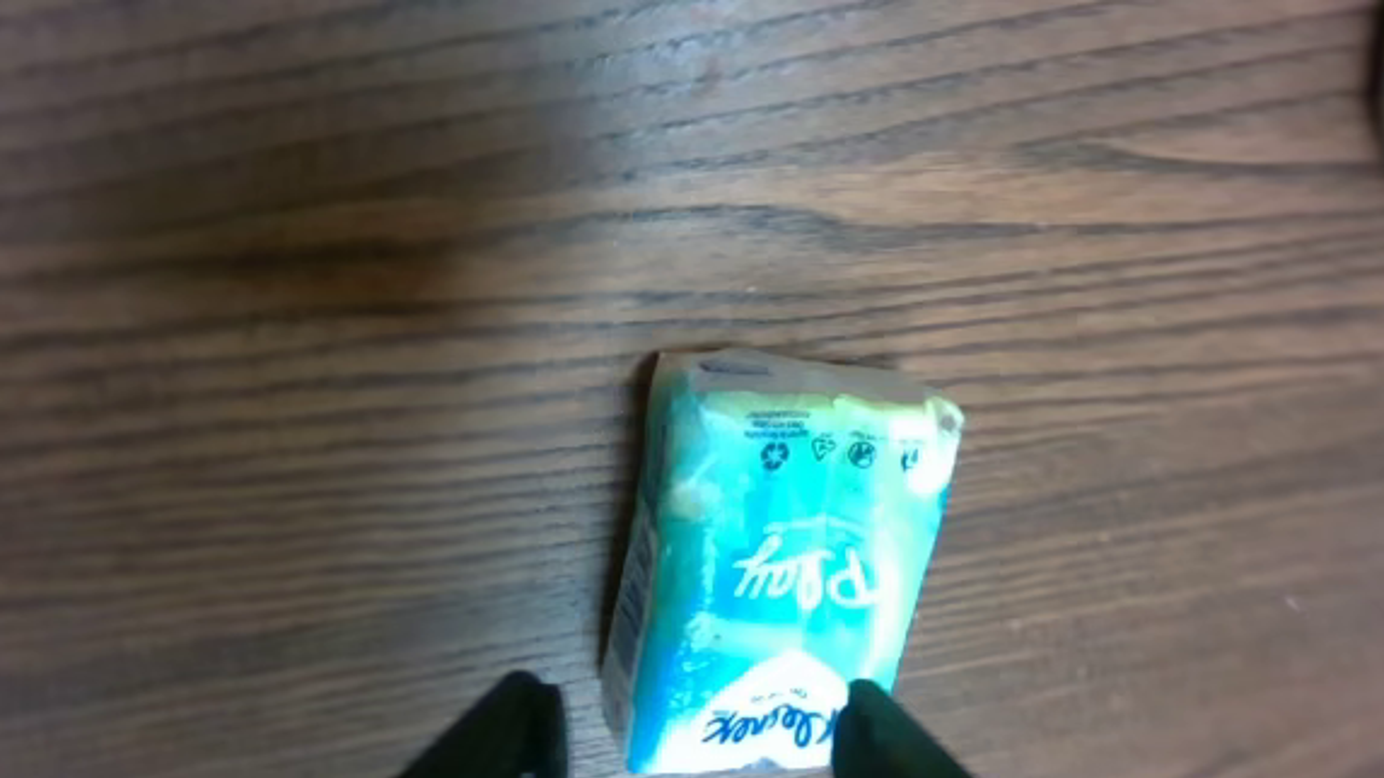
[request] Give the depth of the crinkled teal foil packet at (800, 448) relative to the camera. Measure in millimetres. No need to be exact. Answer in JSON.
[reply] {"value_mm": 125}
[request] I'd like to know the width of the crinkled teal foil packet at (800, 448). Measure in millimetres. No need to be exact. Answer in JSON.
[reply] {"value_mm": 52}
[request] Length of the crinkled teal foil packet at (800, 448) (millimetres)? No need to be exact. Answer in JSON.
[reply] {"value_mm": 75}
